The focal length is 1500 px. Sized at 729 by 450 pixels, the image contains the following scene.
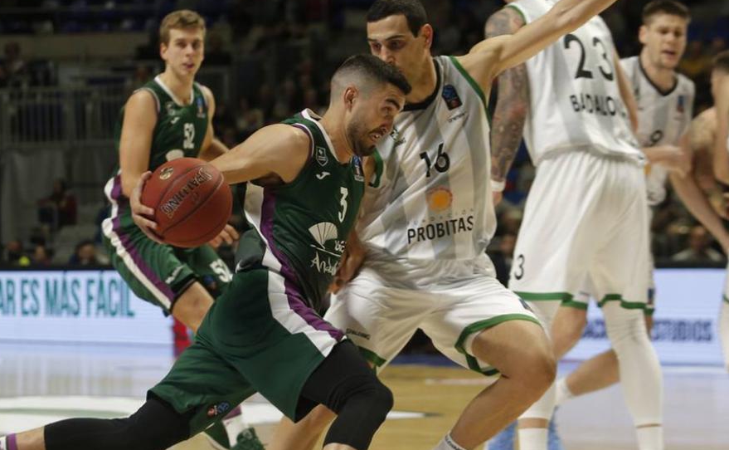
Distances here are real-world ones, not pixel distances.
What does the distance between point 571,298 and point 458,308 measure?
140 cm

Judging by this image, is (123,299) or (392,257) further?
(123,299)

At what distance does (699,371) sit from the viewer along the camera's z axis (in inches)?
531

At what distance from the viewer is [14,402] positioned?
10.3 m

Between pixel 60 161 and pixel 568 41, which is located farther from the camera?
pixel 60 161

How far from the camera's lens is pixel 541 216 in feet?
21.5

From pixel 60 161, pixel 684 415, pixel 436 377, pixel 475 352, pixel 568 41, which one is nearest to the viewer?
pixel 475 352

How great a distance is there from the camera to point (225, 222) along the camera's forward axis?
492 centimetres

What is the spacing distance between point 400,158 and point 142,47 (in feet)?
56.7

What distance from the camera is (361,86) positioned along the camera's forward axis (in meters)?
5.12

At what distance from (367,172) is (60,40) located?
64.4 ft

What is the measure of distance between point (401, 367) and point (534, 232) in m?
7.88

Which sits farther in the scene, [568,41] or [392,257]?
[568,41]

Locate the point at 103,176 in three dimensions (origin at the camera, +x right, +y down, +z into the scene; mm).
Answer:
(-3742, -695, 21448)

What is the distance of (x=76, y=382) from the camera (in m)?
12.0

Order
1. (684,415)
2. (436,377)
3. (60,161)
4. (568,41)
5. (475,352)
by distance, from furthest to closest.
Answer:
(60,161), (436,377), (684,415), (568,41), (475,352)

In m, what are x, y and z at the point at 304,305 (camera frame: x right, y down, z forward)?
(-0.20, 0.27, 5.10)

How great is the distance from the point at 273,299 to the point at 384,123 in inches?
28.0

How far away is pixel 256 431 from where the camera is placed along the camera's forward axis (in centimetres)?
872

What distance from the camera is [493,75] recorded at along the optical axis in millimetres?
5797

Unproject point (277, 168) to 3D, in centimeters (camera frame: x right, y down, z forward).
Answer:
(-29, -19, 500)

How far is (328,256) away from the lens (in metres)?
5.24

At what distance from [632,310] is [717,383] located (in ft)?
19.7
